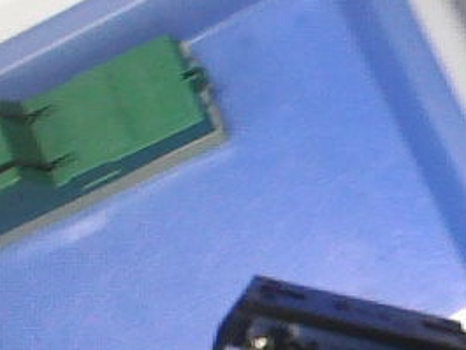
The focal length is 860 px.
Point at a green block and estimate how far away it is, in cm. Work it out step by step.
Position in the image: (21, 162)
Opposite edges: (55, 89), (94, 194)
Apparent size = √((94 - 55)² + (194 - 89)²) = 112 px
True size ≈ 4.5 cm
Distance from the camera = focal length × true size / apparent size = 860 × 4.5 / 112 = 34.6 cm
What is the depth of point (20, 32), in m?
0.364
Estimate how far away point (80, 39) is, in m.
0.358
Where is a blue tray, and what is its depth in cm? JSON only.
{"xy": [350, 183], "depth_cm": 36.9}
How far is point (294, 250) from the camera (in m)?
0.368
